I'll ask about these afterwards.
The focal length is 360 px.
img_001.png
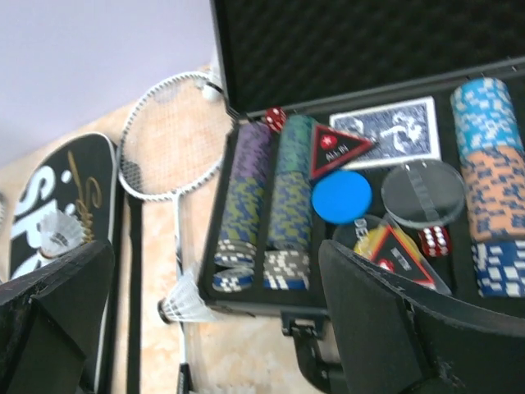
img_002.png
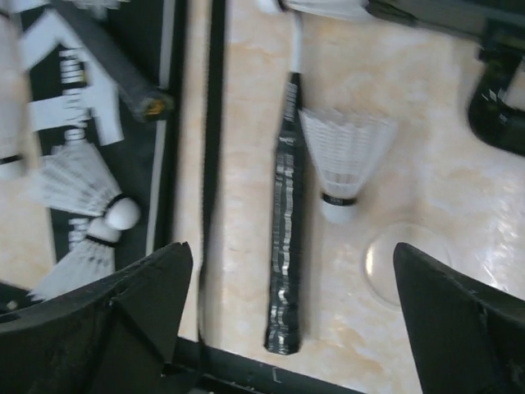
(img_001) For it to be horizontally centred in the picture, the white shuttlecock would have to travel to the right.
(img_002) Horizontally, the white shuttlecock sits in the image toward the left.
